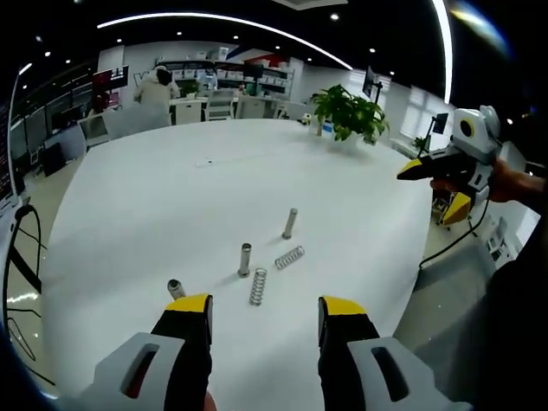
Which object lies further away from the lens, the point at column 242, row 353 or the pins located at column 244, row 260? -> pins located at column 244, row 260
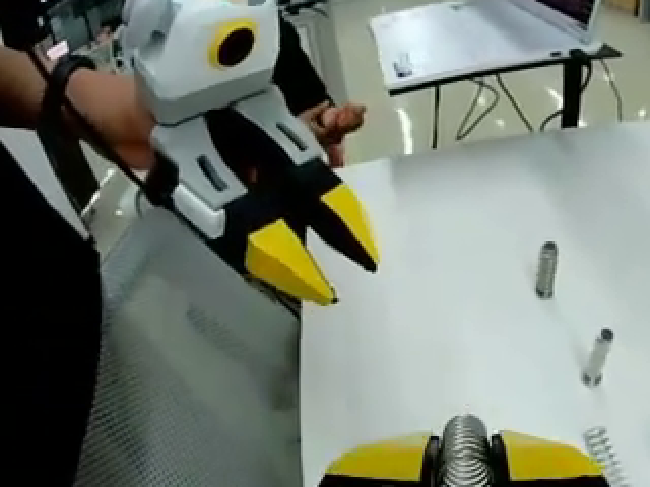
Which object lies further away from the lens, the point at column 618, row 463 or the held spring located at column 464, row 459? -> point at column 618, row 463
